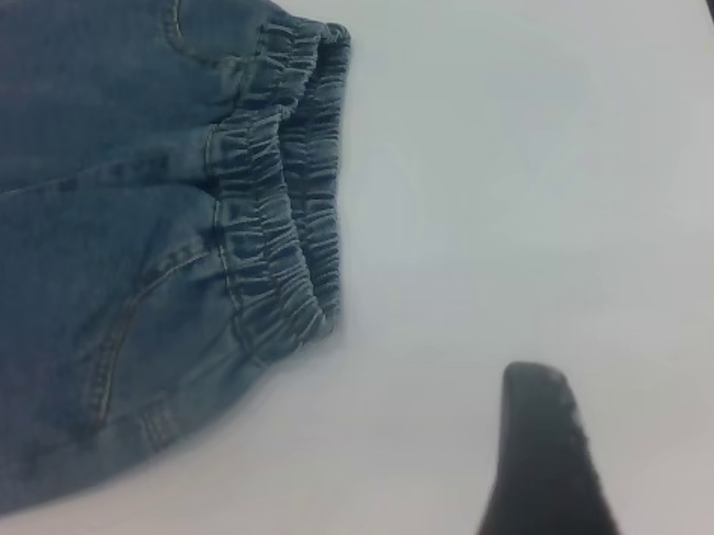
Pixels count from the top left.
Question: For a 2 inches opening, is the waistband narrow enough? Answer yes or no.
Answer: No.

Question: Compute the depth of the waistband in camera coordinates.
Answer: Its depth is about 19.3 inches.

